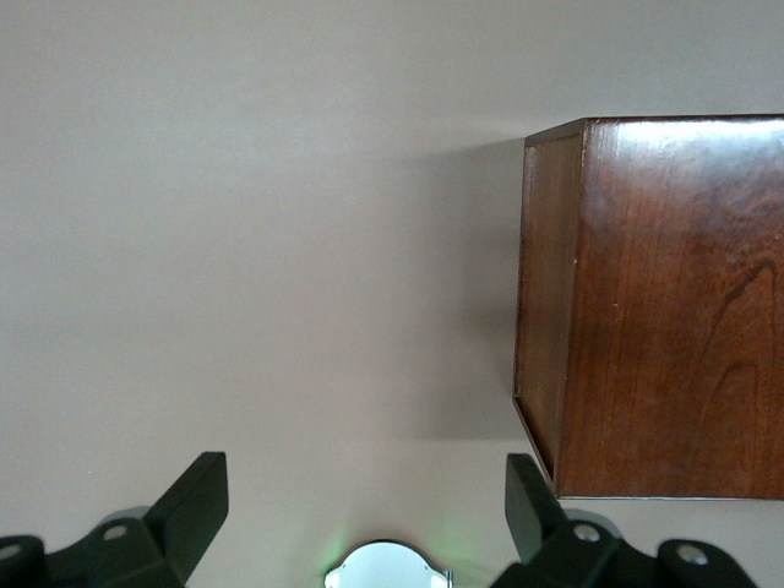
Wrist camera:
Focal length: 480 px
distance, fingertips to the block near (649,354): 34.3 cm.
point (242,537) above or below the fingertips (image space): Below.
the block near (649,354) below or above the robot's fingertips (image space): Above.
